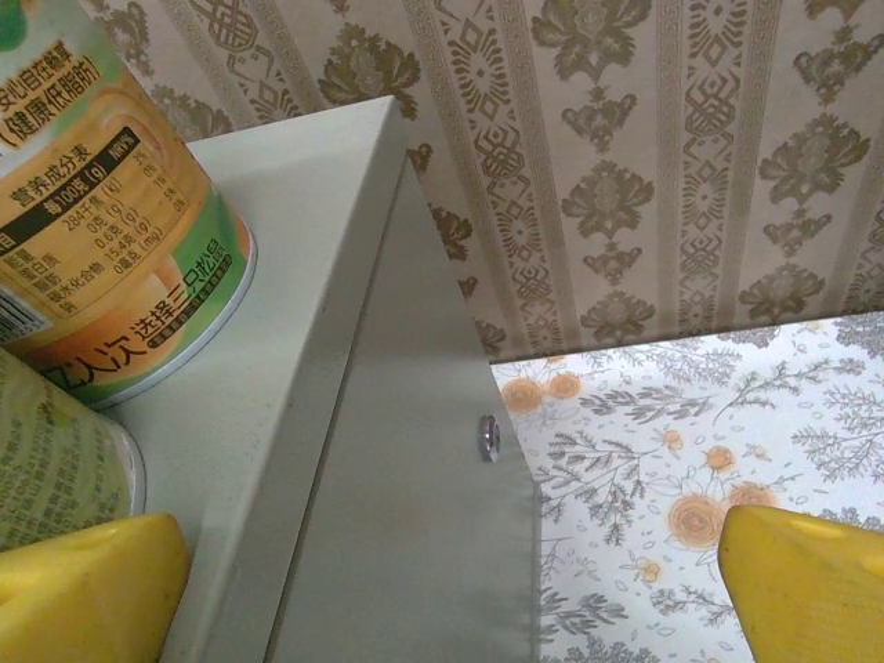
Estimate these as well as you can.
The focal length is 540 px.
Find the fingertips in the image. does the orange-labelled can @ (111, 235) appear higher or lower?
higher
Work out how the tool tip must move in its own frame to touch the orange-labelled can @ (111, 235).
left by 7.0 cm / up by 4.3 cm / forward by 3.9 cm
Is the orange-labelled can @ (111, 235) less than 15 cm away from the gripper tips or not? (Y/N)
Y
